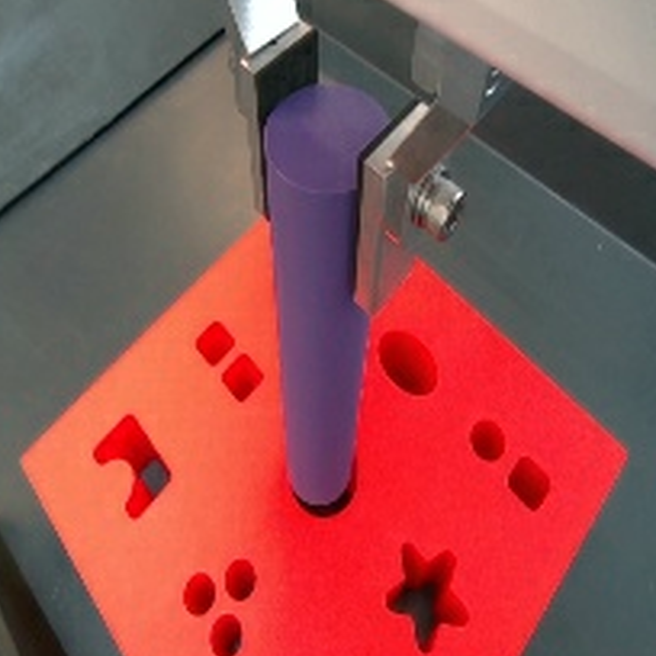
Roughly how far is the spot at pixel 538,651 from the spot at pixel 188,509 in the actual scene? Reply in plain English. They're about 0.195 metres apart.
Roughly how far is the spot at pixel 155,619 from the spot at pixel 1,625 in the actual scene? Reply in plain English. They're about 0.070 metres apart.
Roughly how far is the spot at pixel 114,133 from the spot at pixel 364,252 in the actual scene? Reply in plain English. They're about 0.392 metres apart.
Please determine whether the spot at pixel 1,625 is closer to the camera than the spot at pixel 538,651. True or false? True.
